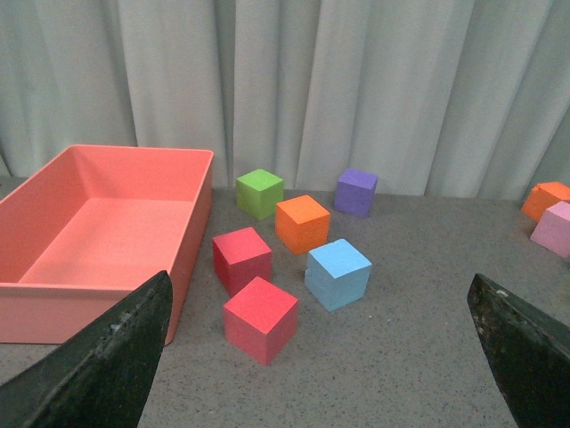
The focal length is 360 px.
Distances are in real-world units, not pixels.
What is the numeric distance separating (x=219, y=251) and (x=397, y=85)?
1.377 ft

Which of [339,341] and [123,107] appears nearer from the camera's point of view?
[339,341]

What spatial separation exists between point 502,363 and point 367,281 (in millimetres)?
389

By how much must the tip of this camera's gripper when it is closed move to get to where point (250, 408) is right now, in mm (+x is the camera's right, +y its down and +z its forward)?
(-43, 168, 245)

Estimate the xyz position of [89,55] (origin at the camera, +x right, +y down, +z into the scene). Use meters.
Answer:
(-0.324, -0.272, 0.586)

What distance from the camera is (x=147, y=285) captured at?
0.089 m

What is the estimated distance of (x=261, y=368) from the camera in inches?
15.14

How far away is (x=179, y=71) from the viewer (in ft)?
1.970

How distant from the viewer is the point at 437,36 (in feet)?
1.843

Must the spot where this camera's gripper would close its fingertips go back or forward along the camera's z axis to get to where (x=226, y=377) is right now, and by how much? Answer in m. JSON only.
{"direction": "forward", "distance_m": 0.271}

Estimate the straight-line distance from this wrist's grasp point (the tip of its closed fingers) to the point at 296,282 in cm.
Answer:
40.6

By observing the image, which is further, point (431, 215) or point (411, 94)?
point (431, 215)

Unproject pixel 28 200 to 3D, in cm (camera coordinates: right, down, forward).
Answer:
(-35.6, -2.6, 49.1)

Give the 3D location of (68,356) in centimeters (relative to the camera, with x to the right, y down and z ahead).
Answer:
(-4.0, 2.6, 6.6)

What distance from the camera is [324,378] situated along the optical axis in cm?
37.9

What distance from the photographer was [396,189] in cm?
72.7

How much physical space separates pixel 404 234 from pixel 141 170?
0.475 meters

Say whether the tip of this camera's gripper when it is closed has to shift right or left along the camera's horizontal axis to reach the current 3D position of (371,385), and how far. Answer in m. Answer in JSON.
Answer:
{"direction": "right", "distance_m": 0.083}

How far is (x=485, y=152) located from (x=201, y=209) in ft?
1.771

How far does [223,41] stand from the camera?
59.3cm

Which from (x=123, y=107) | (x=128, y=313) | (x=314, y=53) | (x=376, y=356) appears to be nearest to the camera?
(x=128, y=313)

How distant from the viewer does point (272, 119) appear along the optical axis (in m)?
0.644

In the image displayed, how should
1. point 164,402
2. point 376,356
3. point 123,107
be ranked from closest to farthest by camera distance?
point 164,402 < point 376,356 < point 123,107

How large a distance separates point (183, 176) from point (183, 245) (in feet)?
0.833

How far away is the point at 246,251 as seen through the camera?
457 millimetres

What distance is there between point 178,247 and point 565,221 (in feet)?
1.973

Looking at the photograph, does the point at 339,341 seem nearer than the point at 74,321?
No
